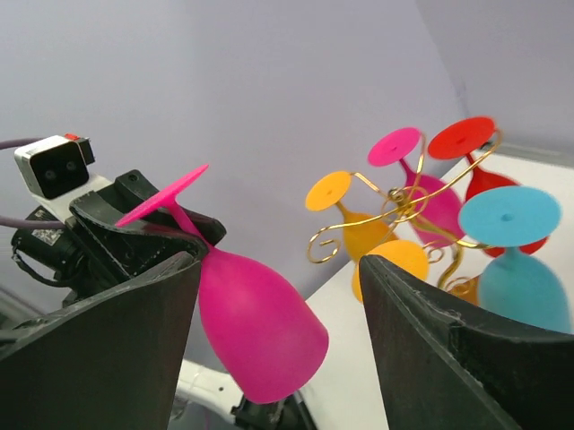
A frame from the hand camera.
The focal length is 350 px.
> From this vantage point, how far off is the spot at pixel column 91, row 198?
around 27.8 centimetres
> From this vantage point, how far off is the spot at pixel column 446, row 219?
around 43.4 centimetres
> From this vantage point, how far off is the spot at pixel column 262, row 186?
around 77.7 centimetres
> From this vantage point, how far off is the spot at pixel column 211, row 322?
around 25.1 centimetres
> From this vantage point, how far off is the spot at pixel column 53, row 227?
around 32.8 centimetres
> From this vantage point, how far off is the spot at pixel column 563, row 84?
around 63.3 centimetres
